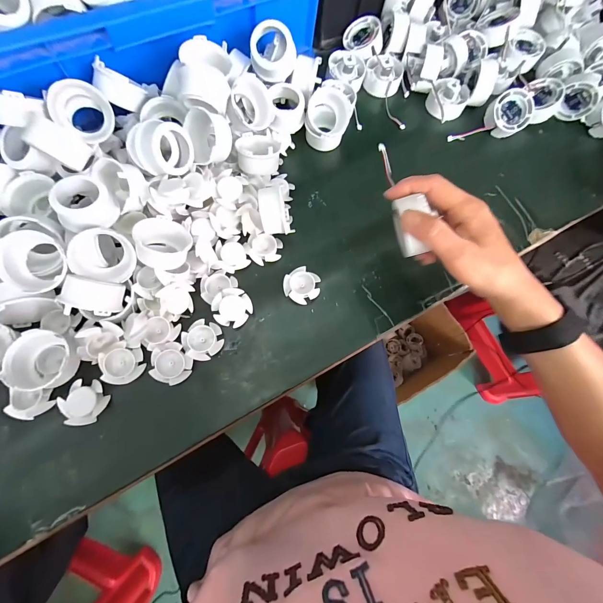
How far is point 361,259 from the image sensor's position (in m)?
0.369

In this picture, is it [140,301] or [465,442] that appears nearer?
[140,301]

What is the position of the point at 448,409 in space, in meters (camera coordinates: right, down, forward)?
(0.494, 0.362, 1.024)

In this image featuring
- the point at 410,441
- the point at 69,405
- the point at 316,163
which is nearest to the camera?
the point at 69,405

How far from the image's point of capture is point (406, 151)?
0.427 meters

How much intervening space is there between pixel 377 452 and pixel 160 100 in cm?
55.3

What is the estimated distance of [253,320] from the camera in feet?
1.103

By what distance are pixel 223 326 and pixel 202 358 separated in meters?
0.039

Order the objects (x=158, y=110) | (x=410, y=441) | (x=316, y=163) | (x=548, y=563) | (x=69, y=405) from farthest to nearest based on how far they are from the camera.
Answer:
(x=410, y=441), (x=316, y=163), (x=158, y=110), (x=69, y=405), (x=548, y=563)

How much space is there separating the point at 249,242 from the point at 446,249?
212 millimetres

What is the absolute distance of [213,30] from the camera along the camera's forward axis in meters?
0.361

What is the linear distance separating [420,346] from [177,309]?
907mm

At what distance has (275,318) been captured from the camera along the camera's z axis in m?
0.339

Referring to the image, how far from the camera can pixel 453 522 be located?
20.6 centimetres

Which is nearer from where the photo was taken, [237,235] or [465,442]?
[237,235]

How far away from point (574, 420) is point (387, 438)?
10.40 inches

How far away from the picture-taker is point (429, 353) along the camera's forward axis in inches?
40.16

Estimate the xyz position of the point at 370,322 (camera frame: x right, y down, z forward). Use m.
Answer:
(0.079, 0.024, 0.348)

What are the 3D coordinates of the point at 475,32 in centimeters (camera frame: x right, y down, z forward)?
(24.9, -38.5, 43.6)

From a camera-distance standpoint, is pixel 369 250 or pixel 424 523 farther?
pixel 369 250

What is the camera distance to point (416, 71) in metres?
0.430

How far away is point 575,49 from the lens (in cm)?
42.4

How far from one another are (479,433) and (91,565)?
3.700 ft
